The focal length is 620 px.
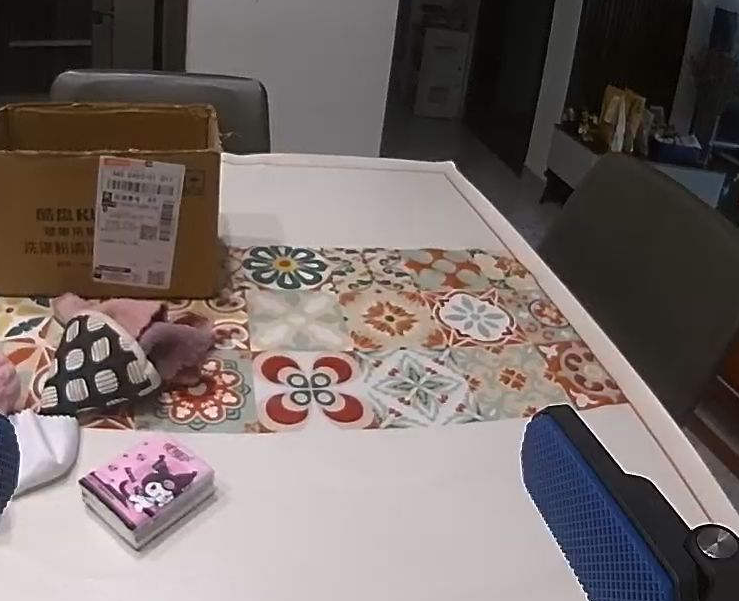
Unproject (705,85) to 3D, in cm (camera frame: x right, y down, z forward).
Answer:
(168.5, -97.2, 256.5)

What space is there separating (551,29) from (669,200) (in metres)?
2.463

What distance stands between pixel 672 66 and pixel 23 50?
11.776ft

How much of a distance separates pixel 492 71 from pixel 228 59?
229.3 centimetres

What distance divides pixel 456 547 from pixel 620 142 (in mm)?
2452

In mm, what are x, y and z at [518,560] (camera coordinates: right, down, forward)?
(103, 173, 379)

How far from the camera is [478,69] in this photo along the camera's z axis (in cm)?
364.5

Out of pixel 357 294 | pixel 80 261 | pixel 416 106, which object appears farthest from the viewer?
pixel 416 106

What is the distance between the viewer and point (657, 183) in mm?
696

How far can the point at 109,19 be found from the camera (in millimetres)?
1635

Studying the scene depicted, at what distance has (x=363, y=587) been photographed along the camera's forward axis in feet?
1.138

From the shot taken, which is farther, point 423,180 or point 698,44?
point 698,44

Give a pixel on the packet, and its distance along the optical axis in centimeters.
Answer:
(148,493), 34.1 centimeters

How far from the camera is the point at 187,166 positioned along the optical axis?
1.608 feet

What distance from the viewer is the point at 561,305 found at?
660 millimetres

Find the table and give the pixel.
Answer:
(361, 593)

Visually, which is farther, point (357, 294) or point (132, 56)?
point (132, 56)

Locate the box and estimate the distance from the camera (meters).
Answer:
[93,203], 0.485 meters

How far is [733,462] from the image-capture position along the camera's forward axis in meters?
1.514

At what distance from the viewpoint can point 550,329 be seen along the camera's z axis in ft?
2.031
